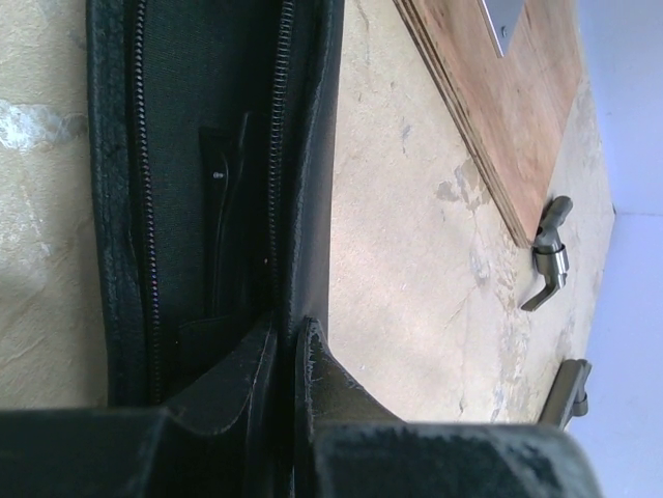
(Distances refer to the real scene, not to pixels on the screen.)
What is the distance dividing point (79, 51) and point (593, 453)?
2.650 feet

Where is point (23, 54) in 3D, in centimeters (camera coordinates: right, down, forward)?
(-8.2, -5.2, 11.5)

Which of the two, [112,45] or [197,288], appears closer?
[112,45]

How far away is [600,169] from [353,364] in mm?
600

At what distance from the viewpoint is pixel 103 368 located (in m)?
0.14

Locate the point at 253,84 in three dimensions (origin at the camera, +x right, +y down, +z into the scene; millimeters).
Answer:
(-30, -63, 170)

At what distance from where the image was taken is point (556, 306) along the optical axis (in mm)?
559

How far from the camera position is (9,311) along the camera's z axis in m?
0.12

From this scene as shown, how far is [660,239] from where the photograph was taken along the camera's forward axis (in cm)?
77.5

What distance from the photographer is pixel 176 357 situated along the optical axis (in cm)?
16.0

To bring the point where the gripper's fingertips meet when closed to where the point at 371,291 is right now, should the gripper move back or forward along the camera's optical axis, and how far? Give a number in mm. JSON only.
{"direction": "forward", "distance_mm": 101}

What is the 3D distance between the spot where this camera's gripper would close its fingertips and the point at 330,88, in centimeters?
8.0

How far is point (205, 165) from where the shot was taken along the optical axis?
0.539ft

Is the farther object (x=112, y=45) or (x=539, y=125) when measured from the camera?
(x=539, y=125)

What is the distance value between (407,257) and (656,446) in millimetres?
618

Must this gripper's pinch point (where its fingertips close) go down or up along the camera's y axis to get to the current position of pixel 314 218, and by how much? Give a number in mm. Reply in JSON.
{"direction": "up", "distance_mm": 36}

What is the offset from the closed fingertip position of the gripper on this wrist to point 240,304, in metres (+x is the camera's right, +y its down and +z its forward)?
(-0.022, -0.004, 0.027)

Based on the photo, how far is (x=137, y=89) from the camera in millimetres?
139

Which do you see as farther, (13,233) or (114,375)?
(114,375)

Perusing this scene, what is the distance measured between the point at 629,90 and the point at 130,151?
2.170ft

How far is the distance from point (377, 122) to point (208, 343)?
14.4cm

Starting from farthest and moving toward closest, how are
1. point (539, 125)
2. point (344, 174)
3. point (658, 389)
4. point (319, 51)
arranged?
point (658, 389) → point (539, 125) → point (344, 174) → point (319, 51)

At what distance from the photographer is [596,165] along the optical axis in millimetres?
650

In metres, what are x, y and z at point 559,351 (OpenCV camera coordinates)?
(0.300, 0.135, 0.594)

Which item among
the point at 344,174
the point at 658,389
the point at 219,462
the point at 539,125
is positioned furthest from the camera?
the point at 658,389

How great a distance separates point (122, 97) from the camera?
138 mm

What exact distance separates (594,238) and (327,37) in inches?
26.43
